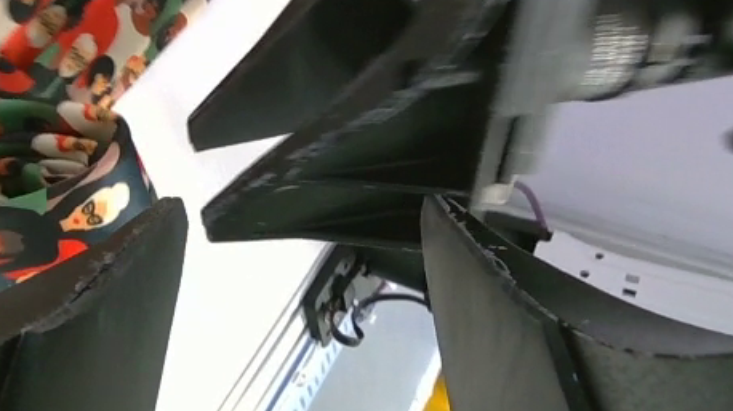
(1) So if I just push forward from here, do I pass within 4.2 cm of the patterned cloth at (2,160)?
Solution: no
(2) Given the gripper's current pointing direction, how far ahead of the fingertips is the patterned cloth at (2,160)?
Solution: Something like 3.5 cm.
